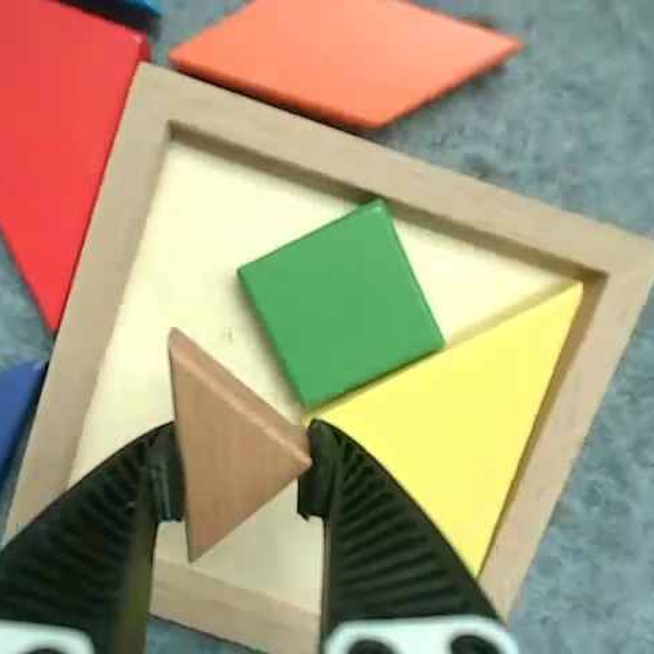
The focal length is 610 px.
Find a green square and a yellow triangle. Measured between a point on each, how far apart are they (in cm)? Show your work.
Green square: pixel (335, 296), depth ≈ 13.7 cm
Yellow triangle: pixel (447, 423), depth ≈ 14.0 cm
Difference in the image plane ≈ 3.8 cm
Depth difference = 14.0 − 13.7 = 0.3 cm
Distance = √(difference in the image plane² + depth difference²) = √(3.8² + 0.3²) = 3.8 cm
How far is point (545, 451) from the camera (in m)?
0.140
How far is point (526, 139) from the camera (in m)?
0.140
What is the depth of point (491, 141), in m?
0.141
